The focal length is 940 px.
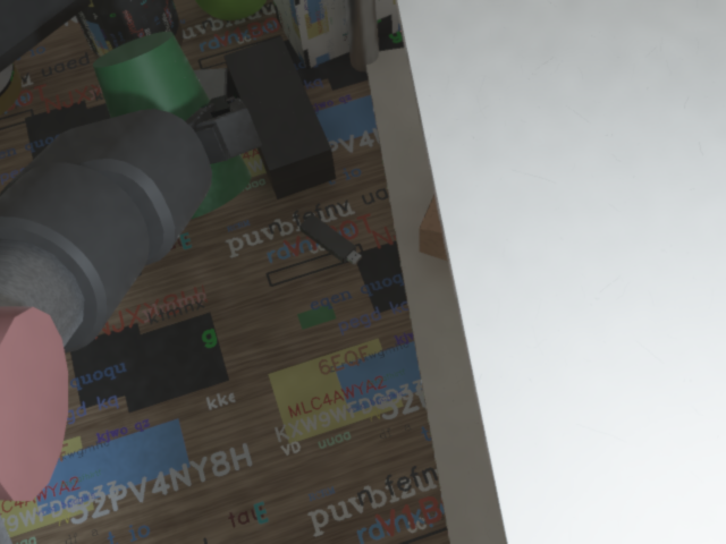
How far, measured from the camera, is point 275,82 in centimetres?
64.0

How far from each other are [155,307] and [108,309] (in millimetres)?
219

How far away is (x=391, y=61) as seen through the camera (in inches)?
26.71

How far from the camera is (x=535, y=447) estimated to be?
0.271 m

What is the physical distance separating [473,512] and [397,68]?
32.1 cm

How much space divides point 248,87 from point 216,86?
0.027 metres

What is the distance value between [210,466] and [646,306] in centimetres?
33.6

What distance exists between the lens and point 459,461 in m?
0.540

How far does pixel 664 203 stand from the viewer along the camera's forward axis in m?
0.305

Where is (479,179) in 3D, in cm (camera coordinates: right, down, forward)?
(3.9, -3.1, 31.4)

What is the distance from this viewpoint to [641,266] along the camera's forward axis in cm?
29.5

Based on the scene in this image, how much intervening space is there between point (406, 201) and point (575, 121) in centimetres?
30.4

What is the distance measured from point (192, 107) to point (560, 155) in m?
0.251

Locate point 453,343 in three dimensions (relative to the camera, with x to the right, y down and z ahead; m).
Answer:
(0.055, 0.044, 0.574)

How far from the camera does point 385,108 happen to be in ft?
2.164

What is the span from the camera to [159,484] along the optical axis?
0.551 metres

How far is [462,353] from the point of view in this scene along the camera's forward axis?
0.571 m

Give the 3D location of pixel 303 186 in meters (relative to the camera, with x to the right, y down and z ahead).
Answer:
(-0.041, -0.058, 0.636)
